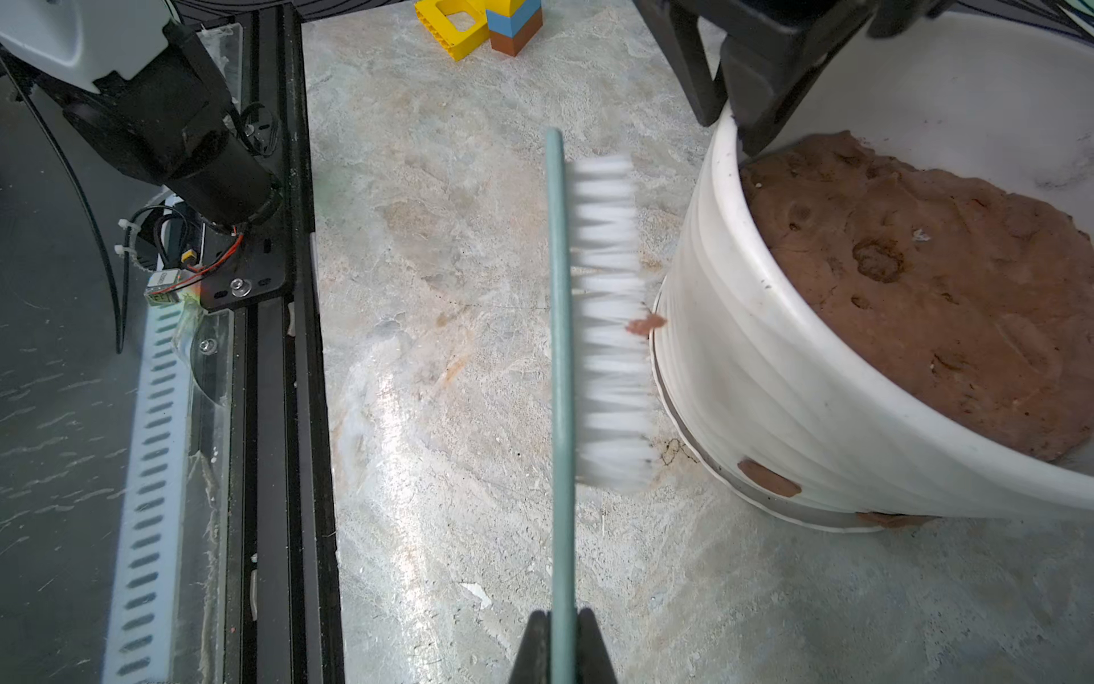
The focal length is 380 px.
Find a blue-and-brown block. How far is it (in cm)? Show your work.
Location: (514, 24)
Edge pixels: (489, 28), (539, 28)
Span in the image = 539 − 489 = 50 px
Real span ≈ 5.5 cm
Distance = focal length × real span ÷ span in the image = 380 × 5.5 ÷ 50 = 41.8 cm
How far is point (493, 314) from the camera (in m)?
0.304
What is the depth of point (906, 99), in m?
0.190
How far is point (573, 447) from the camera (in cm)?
8.2
